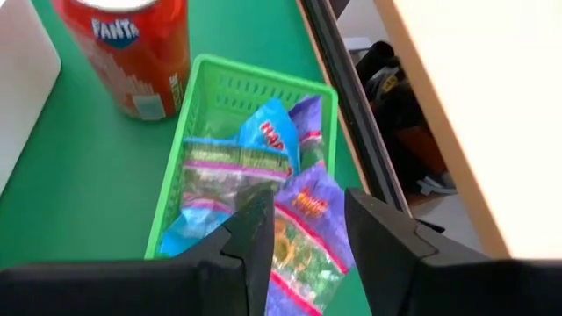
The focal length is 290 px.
Need to know the nearer one: the green tray at [230, 87] or the spot at [433, 127].
the green tray at [230, 87]

What distance separates the orange can at [133, 47] from the camera? Roughly is fine.
approximately 6 in

Find the depth of the spot at [253, 70]. Roughly is fine.
approximately 8 in

What's the distance from my viewpoint to the spot at [363, 42]? Roughly is fine.
approximately 49 in

Which has the larger distance to the camera, the spot at [211, 221] or the spot at [85, 89]?
the spot at [85, 89]

If you measured straight from the orange can at [133, 47] to the green tray at [230, 87] with a ruler, what would you get? Roughly is fine.
approximately 3 in

